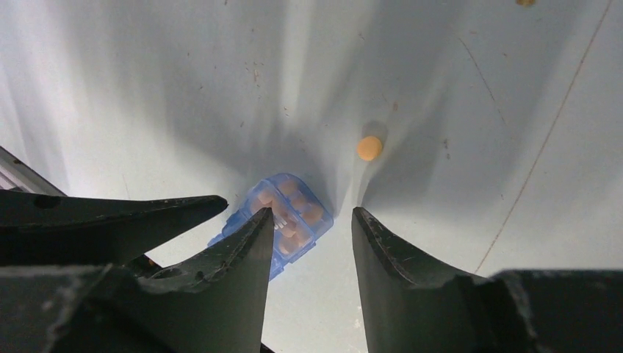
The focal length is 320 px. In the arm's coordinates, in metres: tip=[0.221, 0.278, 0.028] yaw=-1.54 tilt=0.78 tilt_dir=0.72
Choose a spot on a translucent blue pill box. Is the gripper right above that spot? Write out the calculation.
Translucent blue pill box: pixel (303, 220)
Spot straight below the gripper: (329, 203)
Gap right in the image ~ -0.006 m
Gap up in the image ~ -0.005 m
Image right, in the arm's axes = (cos(yaw), sin(yaw)) = (cos(-1.54), sin(-1.54)) = (0.031, -1.000)
Image up, in the arm's axes = (-sin(yaw), cos(yaw)) = (1.000, 0.031)
Move = gap right * image right + gap up * image up = -0.006 * (0.031, -1.000) + (-0.005) * (1.000, 0.031) = (-0.005, 0.006) m
Target = tip + move = (0.221, 0.278) + (-0.005, 0.006) = (0.216, 0.284) m
Length of the move = sqrt((-0.005)**2 + 0.006**2) = 0.008 m
Lined up (within 0.02 m)? 0.008 < 0.02, so yes
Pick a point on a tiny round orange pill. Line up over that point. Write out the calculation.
Tiny round orange pill: pixel (370, 145)
Spot straight below the gripper: (329, 203)
Gap right in the image ~ 0.023 m
Gap up in the image ~ 0.033 m
Image right, in the arm's axes = (cos(yaw), sin(yaw)) = (cos(-1.54), sin(-1.54)) = (0.031, -1.000)
Image up, in the arm's axes = (-sin(yaw), cos(yaw)) = (1.000, 0.031)
Move = gap right * image right + gap up * image up = 0.023 * (0.031, -1.000) + 0.033 * (1.000, 0.031) = (0.034, -0.022) m
Target = tip + move = (0.221, 0.278) + (0.034, -0.022) = (0.255, 0.256) m
Length of the move = sqrt(0.034**2 + (-0.022)**2) = 0.040 m
Lined up to begin with (within 0.02 m)? 0.040 >= 0.02, so no
